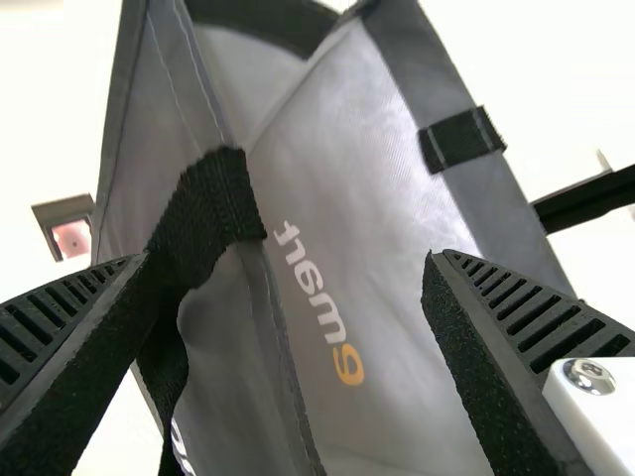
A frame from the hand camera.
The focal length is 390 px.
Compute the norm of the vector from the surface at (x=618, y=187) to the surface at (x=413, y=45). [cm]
About 31.0 centimetres, straight-line.
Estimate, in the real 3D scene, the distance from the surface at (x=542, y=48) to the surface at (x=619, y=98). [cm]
Straight line: 8.8 centimetres.
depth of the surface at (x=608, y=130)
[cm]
Depth: 37.5 centimetres.
